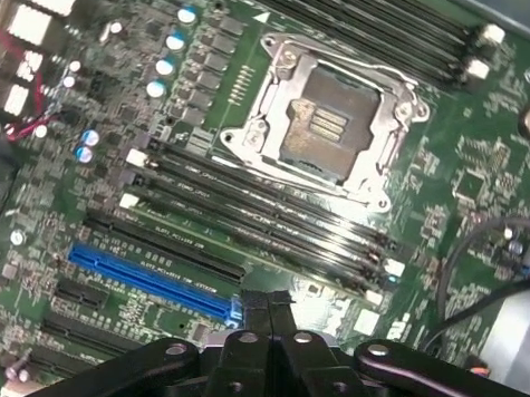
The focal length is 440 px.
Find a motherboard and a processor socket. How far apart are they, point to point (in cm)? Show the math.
Motherboard: at (281, 117), depth ≈ 23.3 cm
Processor socket: at (324, 131), depth ≈ 24.1 cm
Difference across the image ≈ 2.5 cm
Depth difference = 24.1 - 23.3 = 0.8 cm
Total distance = sqrt(difference across the image^2 + depth difference^2) = sqrt(2.5^2 + 0.8^2) = 2.6 cm
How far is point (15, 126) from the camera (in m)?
0.22
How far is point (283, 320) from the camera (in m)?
0.13
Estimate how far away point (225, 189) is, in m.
0.24
